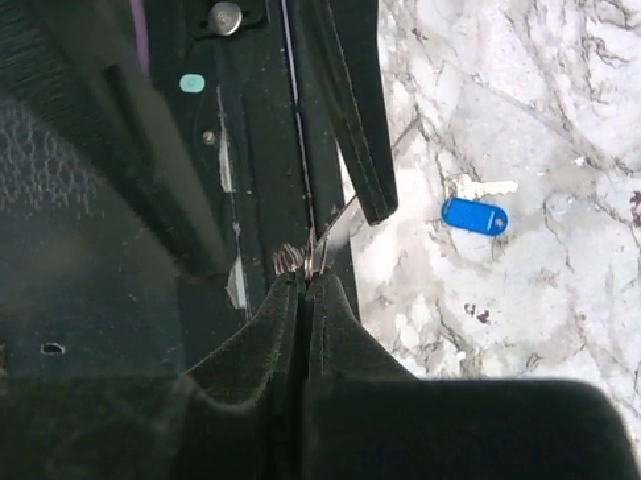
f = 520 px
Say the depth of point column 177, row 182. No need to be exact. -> Close to 0.11 m.
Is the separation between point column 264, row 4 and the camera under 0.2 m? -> no
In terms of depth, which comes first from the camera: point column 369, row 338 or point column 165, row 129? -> Should be point column 369, row 338.
